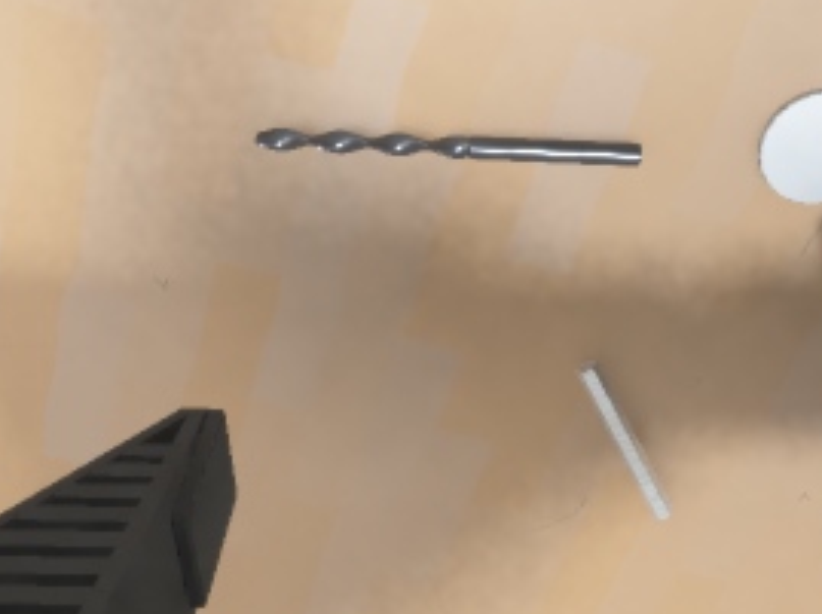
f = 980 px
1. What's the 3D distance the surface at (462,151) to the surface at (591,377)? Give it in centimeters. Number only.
4.9
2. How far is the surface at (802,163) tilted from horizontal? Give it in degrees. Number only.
0
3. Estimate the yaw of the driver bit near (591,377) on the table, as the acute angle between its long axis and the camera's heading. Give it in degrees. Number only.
31
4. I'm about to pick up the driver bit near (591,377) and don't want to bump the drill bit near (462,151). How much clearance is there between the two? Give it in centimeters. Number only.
3.8
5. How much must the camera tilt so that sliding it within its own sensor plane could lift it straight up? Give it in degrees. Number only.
59
